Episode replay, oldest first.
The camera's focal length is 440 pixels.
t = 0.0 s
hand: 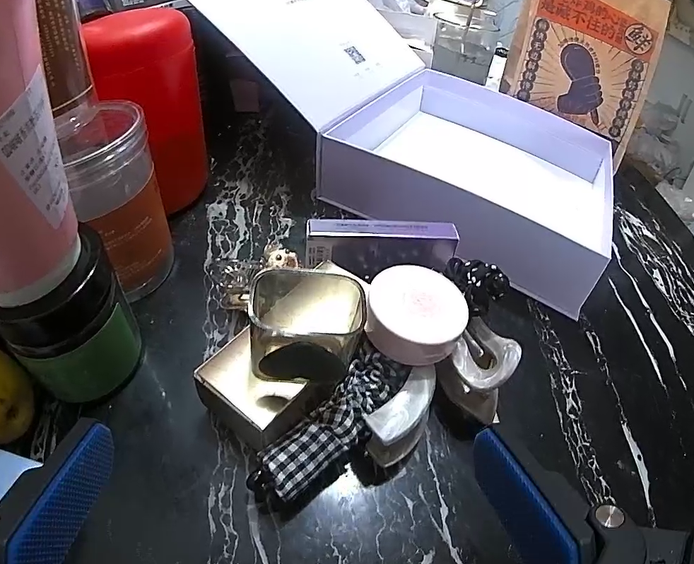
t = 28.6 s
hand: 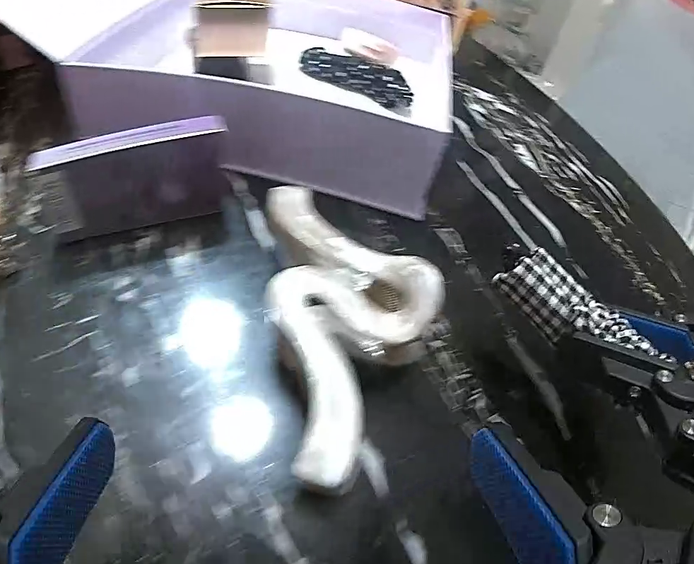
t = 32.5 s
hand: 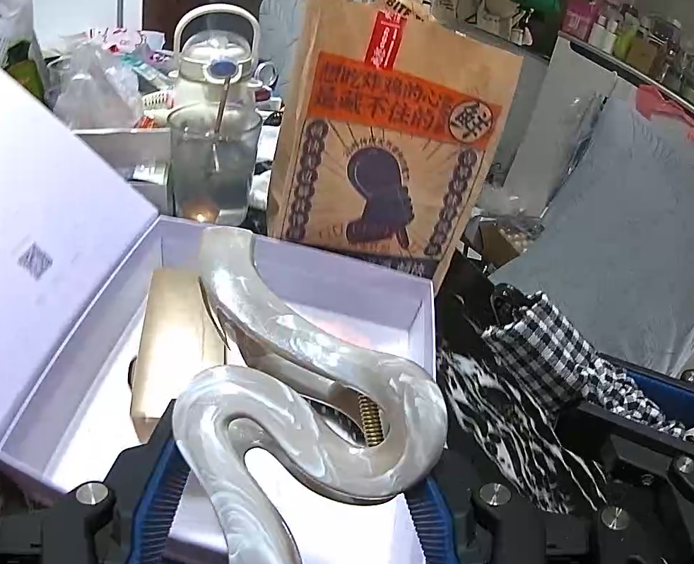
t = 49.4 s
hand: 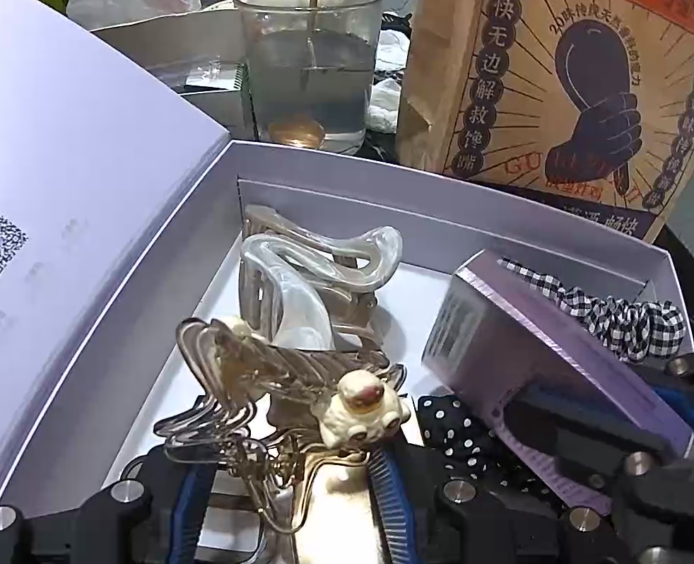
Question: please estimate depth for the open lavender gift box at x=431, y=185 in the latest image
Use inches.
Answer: 7.3

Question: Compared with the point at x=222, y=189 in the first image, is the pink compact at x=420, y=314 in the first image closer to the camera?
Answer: Yes

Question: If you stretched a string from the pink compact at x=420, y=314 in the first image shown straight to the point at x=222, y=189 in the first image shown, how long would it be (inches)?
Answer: 9.0

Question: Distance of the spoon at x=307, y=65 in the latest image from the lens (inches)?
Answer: 10.0

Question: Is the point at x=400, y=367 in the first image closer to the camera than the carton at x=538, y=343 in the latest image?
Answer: No

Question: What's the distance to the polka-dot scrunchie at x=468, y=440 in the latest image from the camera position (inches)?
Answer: 5.8

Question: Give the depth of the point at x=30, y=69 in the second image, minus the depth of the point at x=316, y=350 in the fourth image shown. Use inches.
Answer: 7.1

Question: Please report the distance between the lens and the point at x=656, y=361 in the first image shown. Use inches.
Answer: 10.5

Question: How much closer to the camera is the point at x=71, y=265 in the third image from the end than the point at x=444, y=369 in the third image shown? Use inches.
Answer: 6.4

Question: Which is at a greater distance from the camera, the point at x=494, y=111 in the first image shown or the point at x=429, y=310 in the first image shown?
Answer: point at x=494, y=111 in the first image shown

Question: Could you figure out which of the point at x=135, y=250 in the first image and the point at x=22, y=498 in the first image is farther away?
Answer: point at x=135, y=250 in the first image

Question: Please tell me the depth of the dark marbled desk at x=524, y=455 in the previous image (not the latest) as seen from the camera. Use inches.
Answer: 11.6

